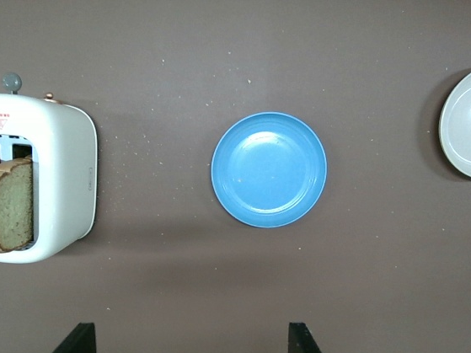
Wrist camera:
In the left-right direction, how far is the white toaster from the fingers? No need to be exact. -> left by 25 centimetres
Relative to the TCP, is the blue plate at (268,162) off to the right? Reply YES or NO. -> YES
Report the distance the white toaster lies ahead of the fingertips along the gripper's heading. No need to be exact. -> around 25 centimetres
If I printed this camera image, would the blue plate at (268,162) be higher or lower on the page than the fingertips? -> higher
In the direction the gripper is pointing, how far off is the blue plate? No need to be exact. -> around 42 centimetres
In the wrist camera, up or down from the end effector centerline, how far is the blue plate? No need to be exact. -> up by 10 centimetres
